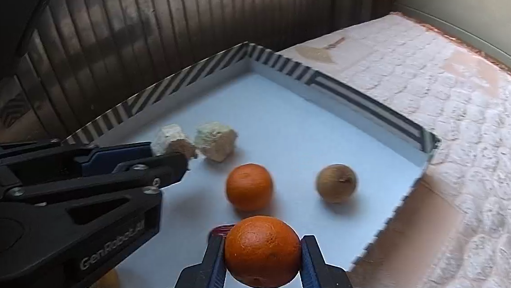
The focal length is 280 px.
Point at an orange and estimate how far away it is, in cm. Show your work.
Position in the image: (261, 245)
Edge pixels: (224, 252), (300, 252)
Apparent size = 300 - 224 = 76 px
Actual size: about 3.1 cm
Depth = focal length * actual size / apparent size = 280 * 3.1 / 76 = 11.4 cm
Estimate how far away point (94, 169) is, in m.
0.133
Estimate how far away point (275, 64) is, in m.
0.264
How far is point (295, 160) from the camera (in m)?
0.212
